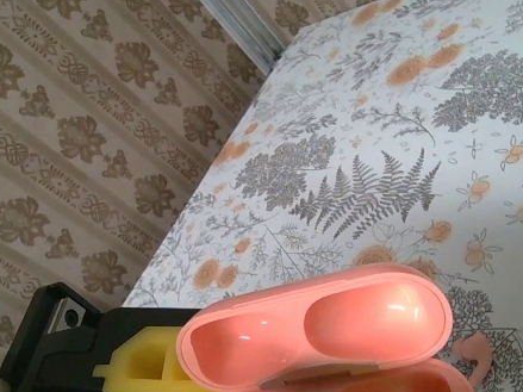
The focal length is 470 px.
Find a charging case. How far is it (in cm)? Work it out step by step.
Position in the image: (350, 337)
Edges: (176, 344), (433, 354)
Span in pixels = √((433 − 176)² + (354 − 344)²) = 257 px
Physical span ≈ 5.5 cm
Distance = focal length × physical span / span in pixels = 470 × 5.5 / 257 = 10.1 cm
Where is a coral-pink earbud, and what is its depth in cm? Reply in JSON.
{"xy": [474, 347], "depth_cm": 27.6}
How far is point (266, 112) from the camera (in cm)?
65.9
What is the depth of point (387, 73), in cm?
50.7
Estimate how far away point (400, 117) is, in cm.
45.1
